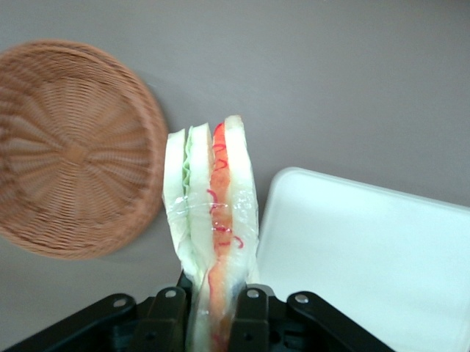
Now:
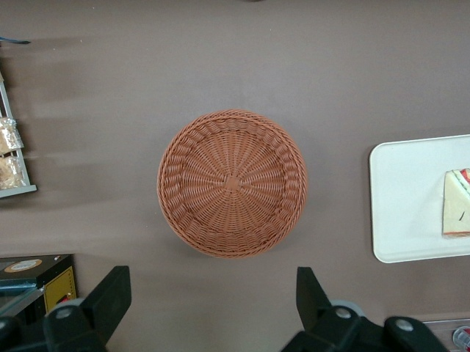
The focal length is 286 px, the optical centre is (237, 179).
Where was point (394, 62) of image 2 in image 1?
[347, 66]
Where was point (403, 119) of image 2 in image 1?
[335, 146]
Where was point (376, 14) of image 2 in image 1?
out of view
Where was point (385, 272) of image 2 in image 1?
hidden
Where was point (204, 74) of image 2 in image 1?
out of view
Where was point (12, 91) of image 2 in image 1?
out of view
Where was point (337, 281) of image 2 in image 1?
hidden
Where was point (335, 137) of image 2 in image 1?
hidden
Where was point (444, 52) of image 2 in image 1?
[416, 77]
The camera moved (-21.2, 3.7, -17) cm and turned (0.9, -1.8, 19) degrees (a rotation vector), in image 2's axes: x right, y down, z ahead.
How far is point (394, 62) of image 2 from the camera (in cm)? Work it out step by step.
In image 1: (347, 66)
Lens distortion: small
With the camera's turn undone = (347, 66) rotated by (-0.9, 1.8, -19) degrees = (314, 39)
Shift in x = 314 - 394 = -80 px
Pixels from centre = 314 - 237 = 77 px
Depth = (focal length * move right - pixels from centre * move ahead) / shift = (286 * (-21.2) - 77 * (-17)) / (-80) = (-6063.2 - (-1309)) / (-80) = -4754.2 / (-80) = 59.4 cm
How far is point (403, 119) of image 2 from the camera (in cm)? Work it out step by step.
In image 1: (335, 146)
Lens distortion: small
With the camera's turn undone = (335, 146) rotated by (-0.9, 1.8, -19) degrees = (329, 118)
Shift in x = 329 - 403 = -74 px
Pixels from centre = 329 - 237 = 92 px
Depth = (focal length * move right - pixels from centre * move ahead) / shift = (286 * (-21.2) - 92 * (-17)) / (-74) = (-6063.2 - (-1564)) / (-74) = -4499.2 / (-74) = 60.8 cm
